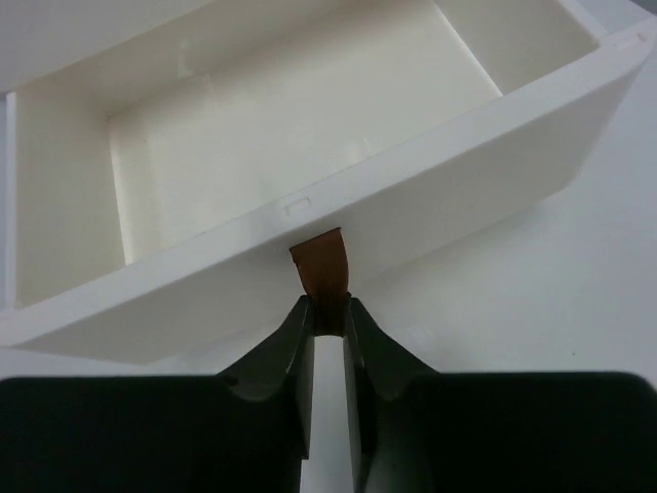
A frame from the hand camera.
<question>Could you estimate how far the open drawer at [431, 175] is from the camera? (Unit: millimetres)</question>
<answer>roughly 137 millimetres</answer>
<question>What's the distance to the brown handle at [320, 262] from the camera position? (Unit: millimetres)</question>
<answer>roughly 143 millimetres</answer>
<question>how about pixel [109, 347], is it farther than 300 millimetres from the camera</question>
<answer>no</answer>
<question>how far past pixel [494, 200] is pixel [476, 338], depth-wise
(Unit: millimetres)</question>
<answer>roughly 57 millimetres</answer>
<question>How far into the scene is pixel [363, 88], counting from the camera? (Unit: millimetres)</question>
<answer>roughly 238 millimetres</answer>
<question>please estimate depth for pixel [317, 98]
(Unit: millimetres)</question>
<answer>roughly 242 millimetres</answer>
